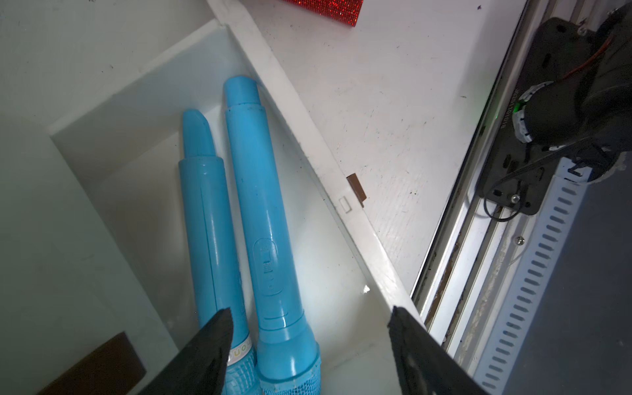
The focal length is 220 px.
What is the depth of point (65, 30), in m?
0.275
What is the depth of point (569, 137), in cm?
21.2
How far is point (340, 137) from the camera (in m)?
0.270
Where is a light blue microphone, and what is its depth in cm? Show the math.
Position in the image: (216, 275)
Endpoints: (190, 257), (235, 250)
Span in the image = √((235 − 190)² + (257 − 250)²) = 46 px
Physical span ≈ 3.4 cm
Distance = focal length × physical span / span in the image = 220 × 3.4 / 46 = 16.3 cm
